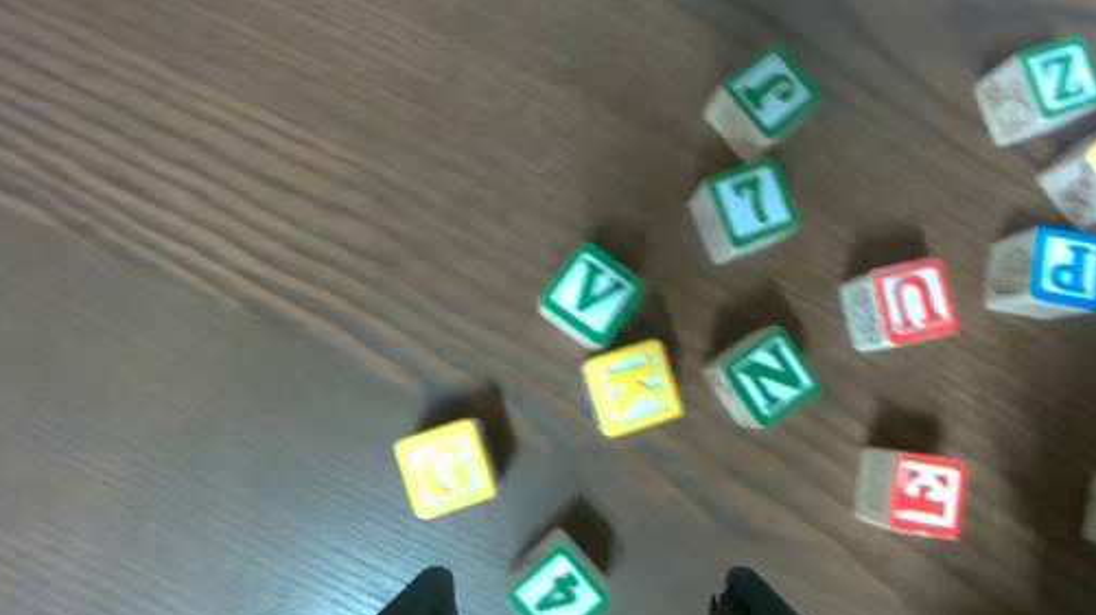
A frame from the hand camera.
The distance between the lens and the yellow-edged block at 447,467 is 0.26 m.
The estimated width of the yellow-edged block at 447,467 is 0.03 m.
